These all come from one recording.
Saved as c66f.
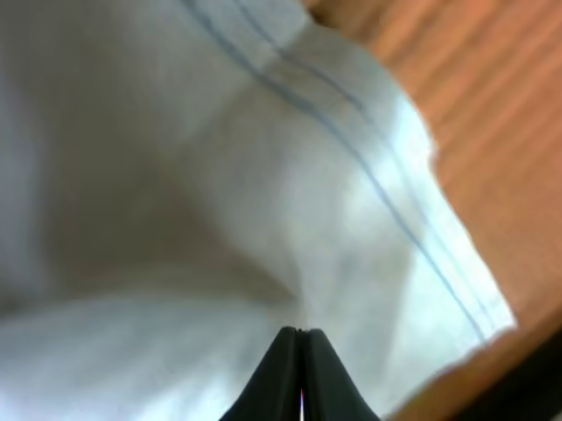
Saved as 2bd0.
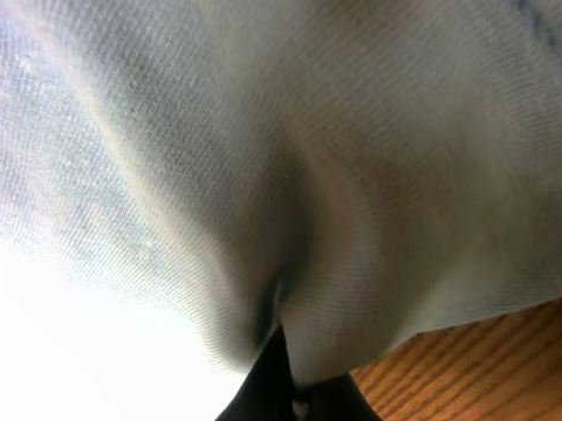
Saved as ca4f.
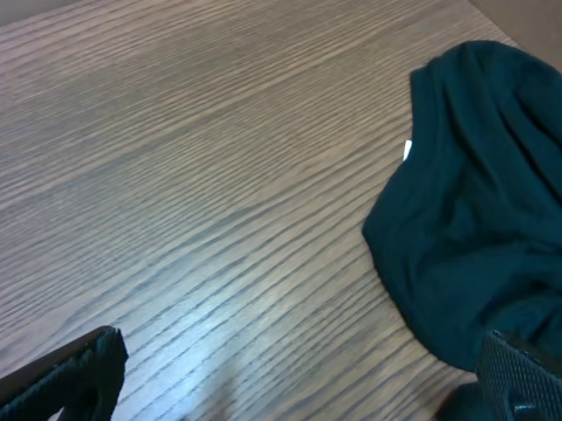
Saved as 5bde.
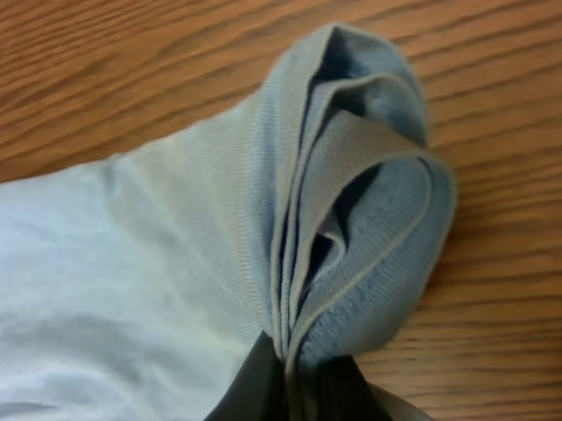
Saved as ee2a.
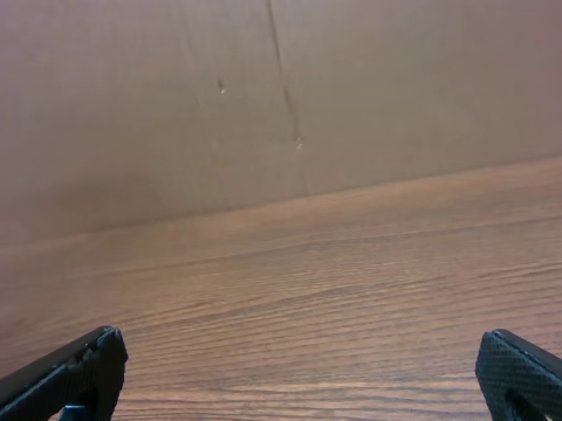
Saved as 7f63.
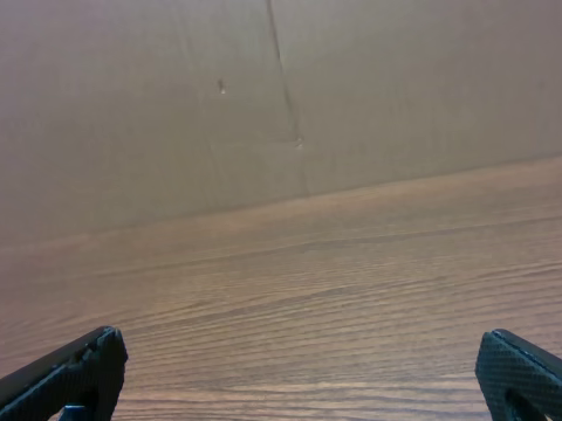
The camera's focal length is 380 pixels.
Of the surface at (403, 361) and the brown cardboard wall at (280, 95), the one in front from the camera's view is the surface at (403, 361).
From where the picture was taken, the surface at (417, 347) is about 311 millimetres away.
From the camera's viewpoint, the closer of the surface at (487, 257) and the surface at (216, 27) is the surface at (487, 257).
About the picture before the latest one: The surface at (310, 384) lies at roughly 308 millimetres from the camera.
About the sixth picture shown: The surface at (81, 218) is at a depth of 751 millimetres.
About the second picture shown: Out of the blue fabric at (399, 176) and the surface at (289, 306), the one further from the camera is the surface at (289, 306).
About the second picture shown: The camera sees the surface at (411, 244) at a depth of 72 millimetres.
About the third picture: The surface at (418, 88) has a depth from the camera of 341 millimetres.
